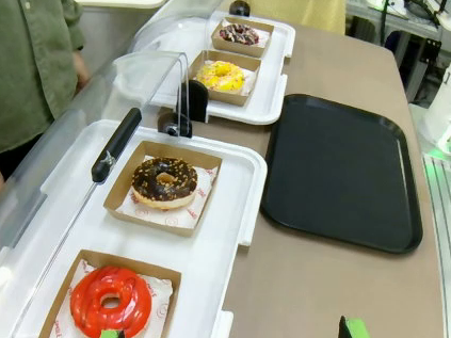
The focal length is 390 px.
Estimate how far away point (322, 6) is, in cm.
133.2
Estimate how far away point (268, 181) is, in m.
0.591
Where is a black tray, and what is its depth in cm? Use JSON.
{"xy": [339, 183], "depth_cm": 60.2}
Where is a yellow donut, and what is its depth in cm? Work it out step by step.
Pixel: (219, 75)
Endpoints: (195, 76), (243, 76)
Size in pixels = 243 - 195 = 48 px
Physical size ≈ 9.3 cm
Distance = focal length × physical size / size in pixels = 390 × 9.3 / 48 = 75.6 cm
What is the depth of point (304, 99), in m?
0.734
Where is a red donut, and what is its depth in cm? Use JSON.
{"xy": [105, 283], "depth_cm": 42.2}
